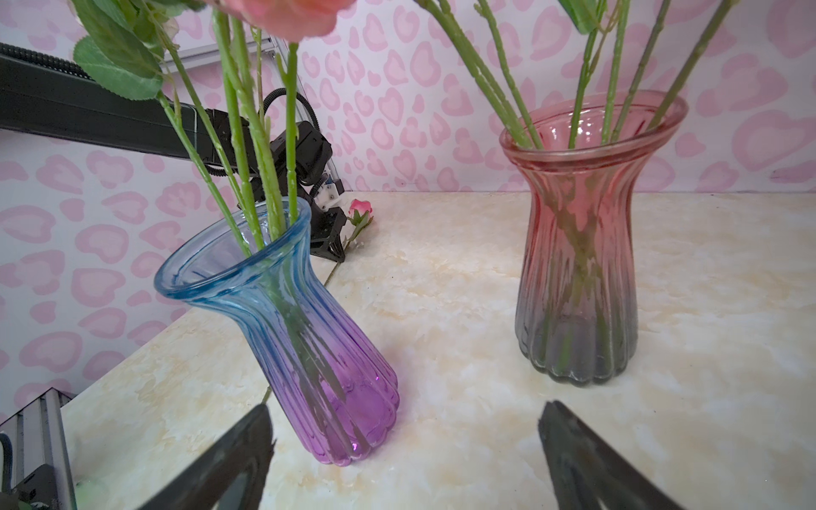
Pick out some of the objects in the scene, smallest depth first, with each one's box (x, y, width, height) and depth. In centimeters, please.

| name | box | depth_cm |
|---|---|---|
| blue purple glass vase | [154, 199, 246, 267] | 23.0 |
| red gray glass vase | [500, 91, 188, 294] | 23.2 |

